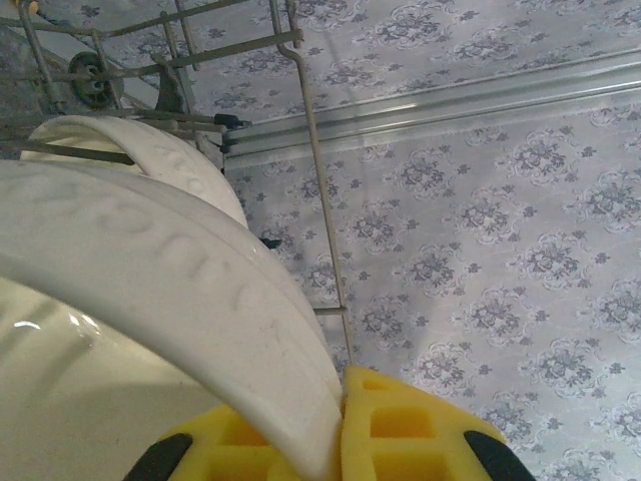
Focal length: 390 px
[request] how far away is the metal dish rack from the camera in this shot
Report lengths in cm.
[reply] 23.7 centimeters
